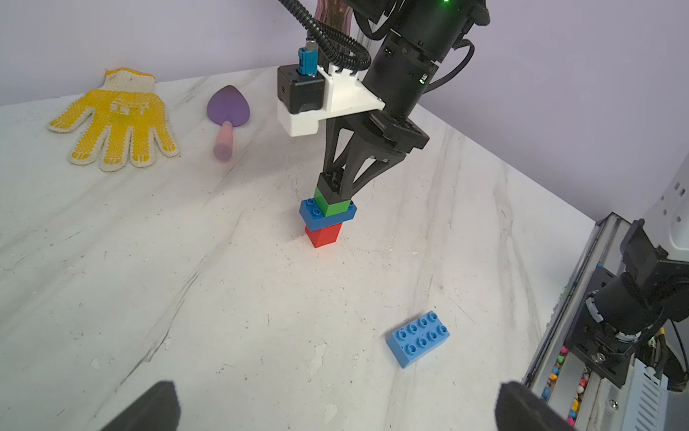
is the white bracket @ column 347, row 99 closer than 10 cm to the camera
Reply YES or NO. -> NO
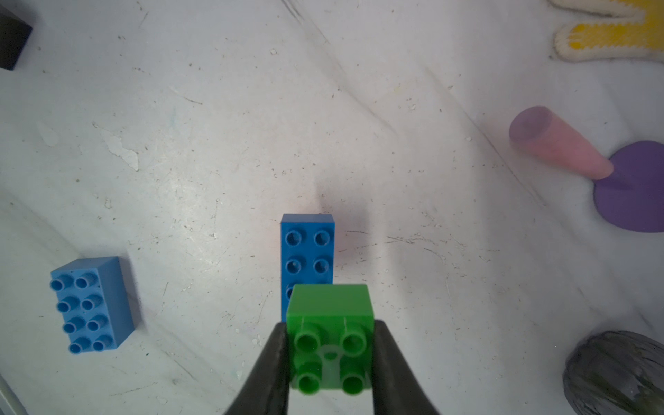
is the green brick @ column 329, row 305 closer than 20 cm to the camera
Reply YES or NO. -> YES
